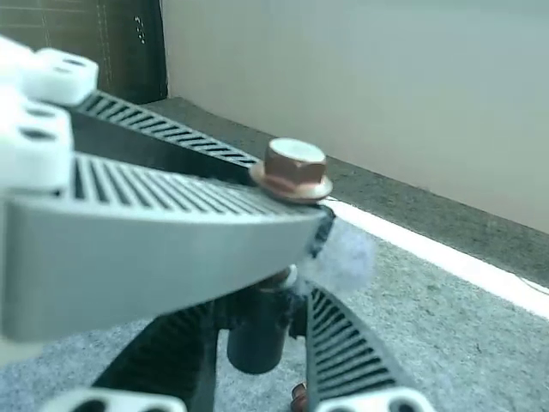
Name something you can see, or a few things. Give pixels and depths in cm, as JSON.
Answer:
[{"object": "black sleeve", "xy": [256, 339], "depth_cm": 11.3}]

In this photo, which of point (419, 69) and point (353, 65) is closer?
point (419, 69)

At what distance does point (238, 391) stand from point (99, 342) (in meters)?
0.101

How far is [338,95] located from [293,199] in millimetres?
466

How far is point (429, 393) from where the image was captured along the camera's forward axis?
0.244 metres

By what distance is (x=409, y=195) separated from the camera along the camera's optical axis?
0.477 m

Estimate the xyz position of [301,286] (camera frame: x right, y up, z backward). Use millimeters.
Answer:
(5, -23, -112)

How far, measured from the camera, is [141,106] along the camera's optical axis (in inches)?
27.80

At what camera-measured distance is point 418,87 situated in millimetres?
455

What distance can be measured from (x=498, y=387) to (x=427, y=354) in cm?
4.6

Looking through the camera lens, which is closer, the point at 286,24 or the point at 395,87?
the point at 395,87

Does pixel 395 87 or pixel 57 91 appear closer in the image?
pixel 57 91

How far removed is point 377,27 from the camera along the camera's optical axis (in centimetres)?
45.9

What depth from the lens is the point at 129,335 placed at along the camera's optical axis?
10.53 inches

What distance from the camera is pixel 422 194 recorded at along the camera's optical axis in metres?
0.482

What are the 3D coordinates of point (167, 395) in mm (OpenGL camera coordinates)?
(-23, -37, -77)

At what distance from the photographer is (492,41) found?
1.280 feet

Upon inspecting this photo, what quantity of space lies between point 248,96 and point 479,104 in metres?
0.353
